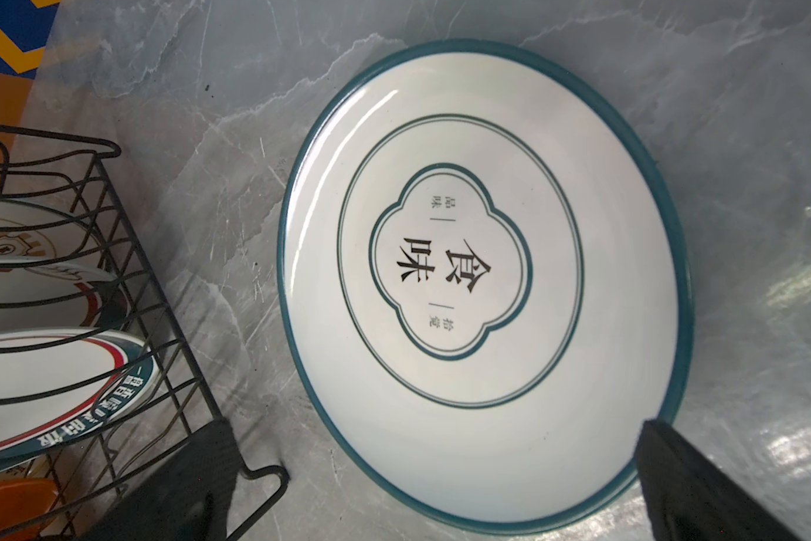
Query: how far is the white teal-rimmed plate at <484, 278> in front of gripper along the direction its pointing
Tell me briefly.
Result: The white teal-rimmed plate at <484, 278>: 2.9 inches.
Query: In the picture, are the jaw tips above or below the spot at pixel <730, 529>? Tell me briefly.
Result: In the picture, the jaw tips are above the spot at pixel <730, 529>.
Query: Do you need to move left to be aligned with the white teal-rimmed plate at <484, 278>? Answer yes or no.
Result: No
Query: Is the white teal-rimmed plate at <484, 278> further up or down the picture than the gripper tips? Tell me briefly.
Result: The white teal-rimmed plate at <484, 278> is further up in the picture.
